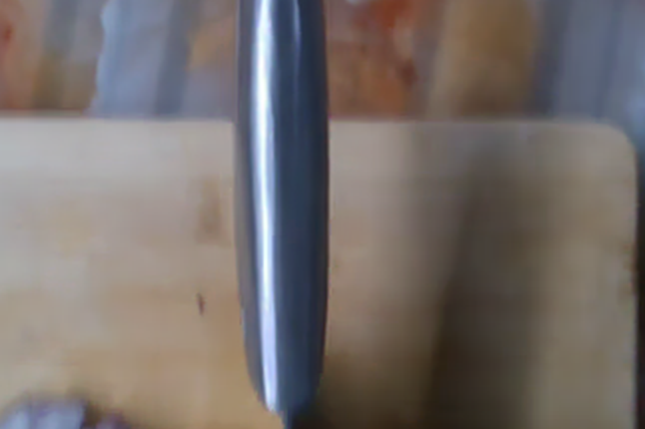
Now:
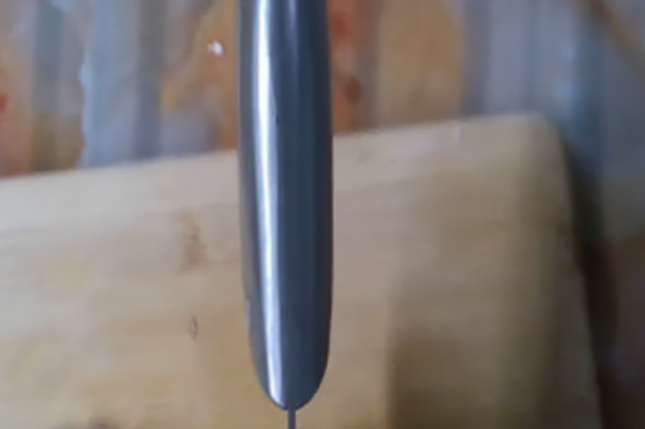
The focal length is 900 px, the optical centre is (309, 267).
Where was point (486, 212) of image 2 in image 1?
[536, 224]
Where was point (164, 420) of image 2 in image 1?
[156, 405]
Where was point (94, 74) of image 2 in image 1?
[119, 12]
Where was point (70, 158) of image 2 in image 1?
[79, 103]
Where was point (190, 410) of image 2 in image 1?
[186, 397]
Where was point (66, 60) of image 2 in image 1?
out of view
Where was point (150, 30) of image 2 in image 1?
out of view
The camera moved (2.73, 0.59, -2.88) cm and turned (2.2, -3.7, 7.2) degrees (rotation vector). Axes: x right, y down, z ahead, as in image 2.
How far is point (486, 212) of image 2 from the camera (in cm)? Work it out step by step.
Same point in image 1: (536, 224)
Lens distortion: small
With the camera's turn undone = (536, 224) rotated by (-2.2, 3.7, -7.2) degrees = (593, 226)
Parallax in x = 593 - 486 = 107 px
Pixels from centre = 593 - 309 = 284 px
Depth = (focal length · move right - pixels from centre · move ahead) / parallax = (900 · 2.73 - 284 · (-2.88)) / 107 = (2457 - (-817.92)) / 107 = 3274.92 / 107 = 30.6 cm
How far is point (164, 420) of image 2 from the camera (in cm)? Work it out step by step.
Same point in image 1: (156, 405)
Lens distortion: small
With the camera's turn undone = (156, 405) rotated by (-2.2, 3.7, -7.2) degrees = (235, 454)
Parallax in x = 235 - 164 = 71 px
Pixels from centre = 235 - 309 = -74 px
Depth = (focal length · move right - pixels from centre · move ahead) / parallax = (900 · 2.73 - (-74) · (-2.88)) / 71 = (2457 - 213.12) / 71 = 2243.88 / 71 = 31.6 cm
